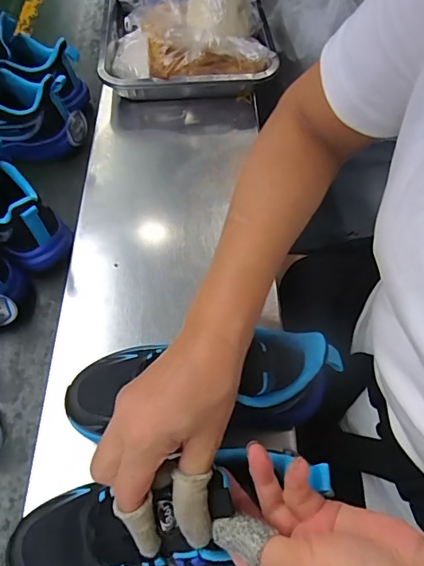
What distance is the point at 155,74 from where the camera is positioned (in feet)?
1.963

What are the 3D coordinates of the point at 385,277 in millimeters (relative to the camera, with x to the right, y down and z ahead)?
(105, -4, 270)

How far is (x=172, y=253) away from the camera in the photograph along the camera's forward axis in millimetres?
530

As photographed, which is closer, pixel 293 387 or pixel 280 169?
pixel 280 169

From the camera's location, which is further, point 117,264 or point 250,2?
point 250,2

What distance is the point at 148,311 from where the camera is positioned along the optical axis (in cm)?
48.3

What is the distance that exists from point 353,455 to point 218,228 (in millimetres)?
283

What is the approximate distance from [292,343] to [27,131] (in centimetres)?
43.8

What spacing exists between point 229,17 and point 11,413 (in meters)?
0.591

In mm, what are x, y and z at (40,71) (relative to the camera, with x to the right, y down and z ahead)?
(-234, -291, 584)

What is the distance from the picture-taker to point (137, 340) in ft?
1.543

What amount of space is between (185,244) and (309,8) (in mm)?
716

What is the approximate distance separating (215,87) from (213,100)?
0.041 metres

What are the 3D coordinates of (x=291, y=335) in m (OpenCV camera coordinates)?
(0.066, 0.043, 0.374)

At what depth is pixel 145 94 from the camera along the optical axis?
0.628m

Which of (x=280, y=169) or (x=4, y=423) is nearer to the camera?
(x=280, y=169)

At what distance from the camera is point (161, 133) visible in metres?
0.641

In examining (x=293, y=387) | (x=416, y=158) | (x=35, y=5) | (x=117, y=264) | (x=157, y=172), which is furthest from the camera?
(x=35, y=5)

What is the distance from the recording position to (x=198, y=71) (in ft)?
1.998

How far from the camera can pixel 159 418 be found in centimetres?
27.1

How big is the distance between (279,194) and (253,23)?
1.647 feet

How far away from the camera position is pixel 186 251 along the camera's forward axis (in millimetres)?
533

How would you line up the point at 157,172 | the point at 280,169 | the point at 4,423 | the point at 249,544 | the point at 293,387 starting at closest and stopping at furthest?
1. the point at 249,544
2. the point at 280,169
3. the point at 293,387
4. the point at 4,423
5. the point at 157,172
